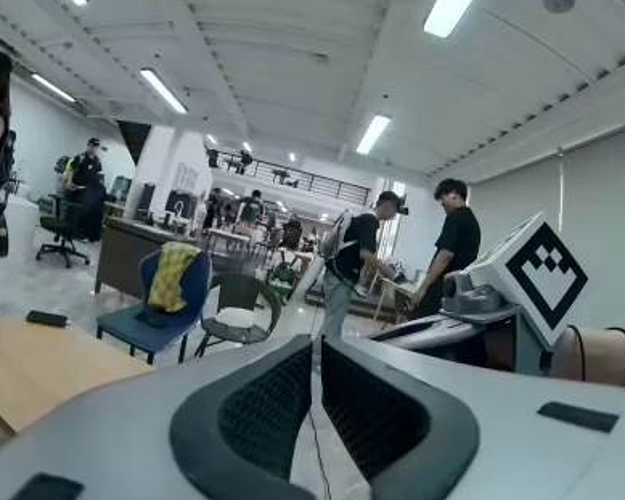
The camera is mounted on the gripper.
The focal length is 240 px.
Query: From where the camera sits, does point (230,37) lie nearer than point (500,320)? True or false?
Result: False.
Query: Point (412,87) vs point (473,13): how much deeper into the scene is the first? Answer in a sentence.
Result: Relative to point (473,13), point (412,87) is further back by 1.02 metres.
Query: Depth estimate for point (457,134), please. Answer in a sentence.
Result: Relative to the camera, point (457,134) sits at a depth of 2.64 metres.
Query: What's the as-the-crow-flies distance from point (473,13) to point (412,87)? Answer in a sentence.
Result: A straight line from point (473,13) to point (412,87) would be 1.02 metres long.
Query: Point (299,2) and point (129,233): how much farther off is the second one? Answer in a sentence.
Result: The depth of point (129,233) exceeds that of point (299,2) by 0.48 metres.
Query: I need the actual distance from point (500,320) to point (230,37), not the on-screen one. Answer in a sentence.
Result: The estimated distance from point (230,37) to point (500,320) is 2.97 metres.
